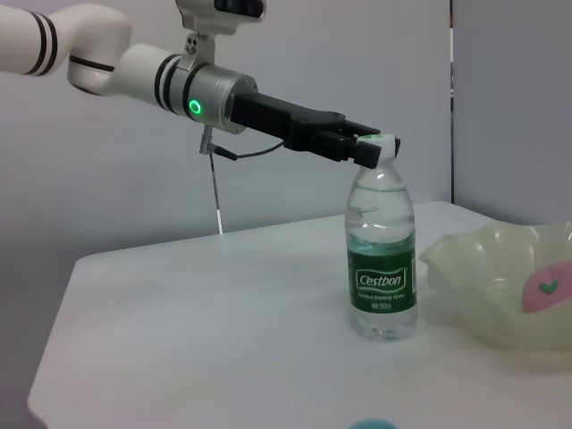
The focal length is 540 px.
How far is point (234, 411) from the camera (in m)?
0.401
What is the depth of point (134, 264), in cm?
74.3
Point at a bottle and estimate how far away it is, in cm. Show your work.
Position in the image: (380, 218)
Opposite edges: (377, 135), (383, 341)
Size in the image = √((383 − 377)² + (341 − 135)²) = 206 px
True size ≈ 17.9 cm
Distance from the camera = focal length × true size ÷ size in the image = 540 × 17.9 ÷ 206 = 46.9 cm
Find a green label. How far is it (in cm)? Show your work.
Position in the image: (382, 281)
Opposite edges: (349, 283), (414, 280)
Size in the image = √((414 − 349)² + (283 − 280)²) = 65 px
True size ≈ 5.6 cm
Distance from the camera = focal length × true size ÷ size in the image = 540 × 5.6 ÷ 65 = 46.5 cm
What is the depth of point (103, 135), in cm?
79.2
